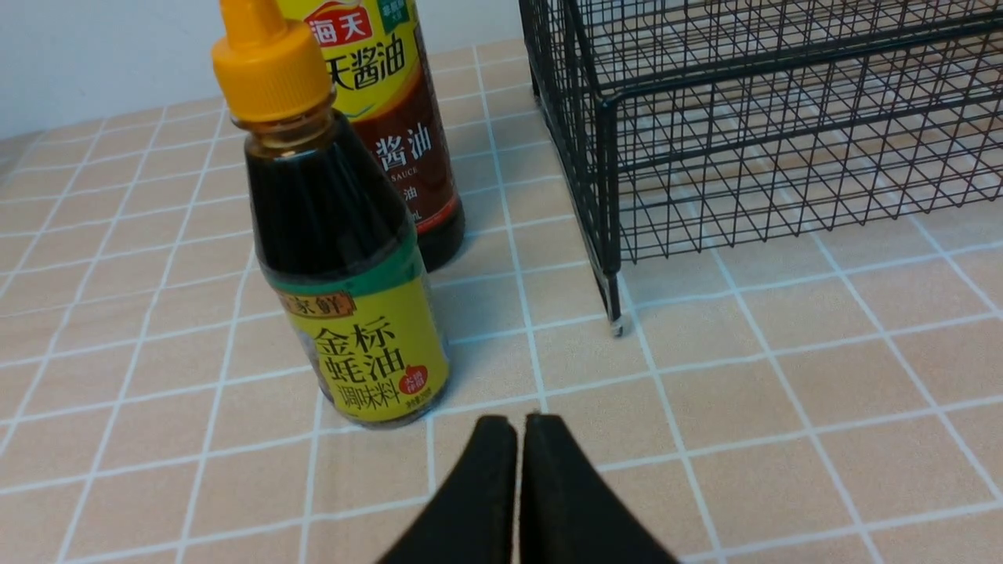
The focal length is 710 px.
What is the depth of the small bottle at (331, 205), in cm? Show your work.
Real size ~ 4.8 cm
Edges: (253, 224), (396, 190)
Size in pixels = sqrt((396 - 253)**2 + (224 - 190)**2) = 147 px
Depth = focal length * real size / size in pixels = 710 * 4.8 / 147 = 23.2 cm
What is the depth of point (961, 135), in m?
0.402
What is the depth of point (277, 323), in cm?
35.4
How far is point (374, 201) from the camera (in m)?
0.234
